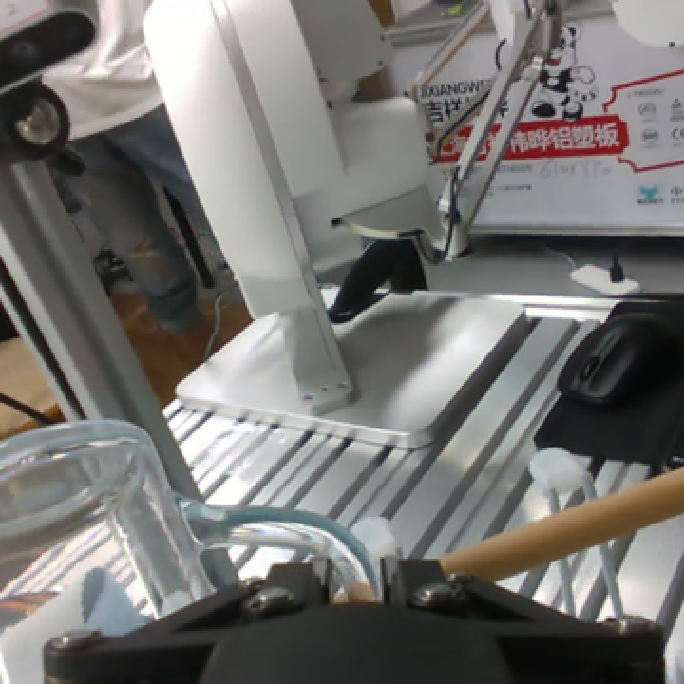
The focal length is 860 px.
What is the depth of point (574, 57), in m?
2.29
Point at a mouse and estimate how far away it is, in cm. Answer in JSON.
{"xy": [624, 352], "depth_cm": 63.3}
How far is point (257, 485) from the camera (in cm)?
66.8
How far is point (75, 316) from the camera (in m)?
0.36
